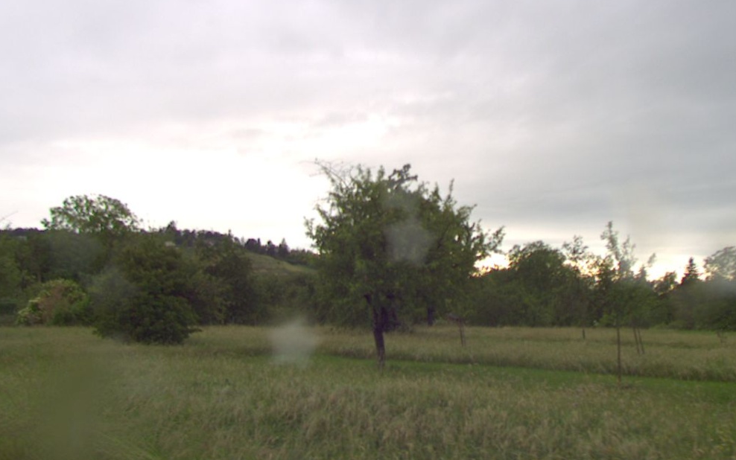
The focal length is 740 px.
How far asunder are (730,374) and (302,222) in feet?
42.1

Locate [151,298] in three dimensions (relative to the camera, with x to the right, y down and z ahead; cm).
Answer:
(-859, 263, 2931)

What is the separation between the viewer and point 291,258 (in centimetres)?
2108

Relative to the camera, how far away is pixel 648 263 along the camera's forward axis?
640 inches

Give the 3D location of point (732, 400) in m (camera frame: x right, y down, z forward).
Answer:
(7.70, 3.49, 15.50)

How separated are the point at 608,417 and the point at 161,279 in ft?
76.7

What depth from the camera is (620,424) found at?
9.37 m

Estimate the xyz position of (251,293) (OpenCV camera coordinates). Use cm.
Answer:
(-1054, 561, 6685)

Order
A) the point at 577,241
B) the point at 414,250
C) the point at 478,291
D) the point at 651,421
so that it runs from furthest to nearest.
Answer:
the point at 478,291 > the point at 414,250 > the point at 577,241 > the point at 651,421

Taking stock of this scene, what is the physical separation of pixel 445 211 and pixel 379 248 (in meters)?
3.02

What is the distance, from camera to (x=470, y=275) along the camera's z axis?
842 inches

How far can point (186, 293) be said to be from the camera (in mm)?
32541

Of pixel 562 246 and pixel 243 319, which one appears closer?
pixel 562 246

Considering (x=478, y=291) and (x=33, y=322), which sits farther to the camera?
(x=33, y=322)

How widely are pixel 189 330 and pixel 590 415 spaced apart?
23.3 m

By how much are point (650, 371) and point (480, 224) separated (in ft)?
21.8

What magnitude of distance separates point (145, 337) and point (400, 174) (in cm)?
1973

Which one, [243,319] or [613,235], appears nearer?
[613,235]

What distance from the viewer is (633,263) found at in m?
17.7

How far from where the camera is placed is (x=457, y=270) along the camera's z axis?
71.9 ft

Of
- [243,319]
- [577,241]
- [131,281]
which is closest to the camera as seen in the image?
[577,241]

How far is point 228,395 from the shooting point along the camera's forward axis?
36.1 ft

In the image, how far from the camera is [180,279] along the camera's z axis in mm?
30805
